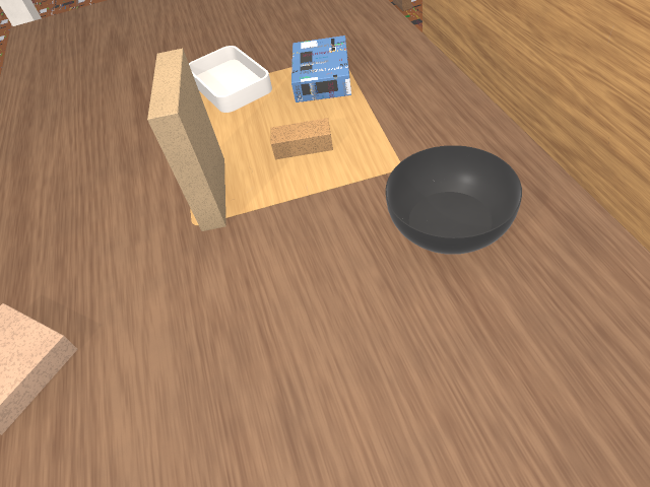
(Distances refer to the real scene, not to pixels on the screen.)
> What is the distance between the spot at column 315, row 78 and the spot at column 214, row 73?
Approx. 203 millimeters
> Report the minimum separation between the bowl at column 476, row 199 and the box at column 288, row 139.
Approx. 126 millimeters
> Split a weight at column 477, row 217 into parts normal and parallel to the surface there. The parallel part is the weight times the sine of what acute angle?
Approx. 0°
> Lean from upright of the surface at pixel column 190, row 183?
Approx. 0°
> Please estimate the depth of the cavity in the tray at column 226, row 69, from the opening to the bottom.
Approx. 23 millimeters
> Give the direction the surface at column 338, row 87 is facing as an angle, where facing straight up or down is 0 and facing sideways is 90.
Approx. 90°
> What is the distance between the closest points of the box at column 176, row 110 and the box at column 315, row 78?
Approx. 146 millimeters
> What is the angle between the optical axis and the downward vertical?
Approx. 41°
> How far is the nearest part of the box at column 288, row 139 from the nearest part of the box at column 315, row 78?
Approx. 85 millimeters
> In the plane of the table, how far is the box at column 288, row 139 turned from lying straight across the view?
Approx. 5°
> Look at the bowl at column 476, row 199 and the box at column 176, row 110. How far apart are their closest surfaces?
Approx. 190 millimeters
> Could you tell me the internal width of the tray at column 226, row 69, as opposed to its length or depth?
Approx. 83 millimeters
